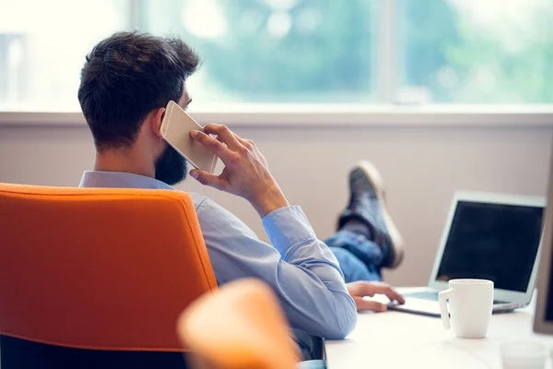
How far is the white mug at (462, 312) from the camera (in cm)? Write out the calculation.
Opposite edges: (466, 279), (466, 338)
Actual size ~ 10.1 cm
Size in the image = 338 - 279 = 59 px
Focal length ~ 1420 px
Depth = focal length * actual size / size in the image = 1420 * 10.1 / 59 = 243.1 cm
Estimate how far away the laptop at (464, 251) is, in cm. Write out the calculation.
Opposite edges: (397, 289), (534, 289)
Actual size ~ 27.5 cm
Size in the image = 534 - 397 = 137 px
Depth = focal length * actual size / size in the image = 1420 * 27.5 / 137 = 285.0 cm
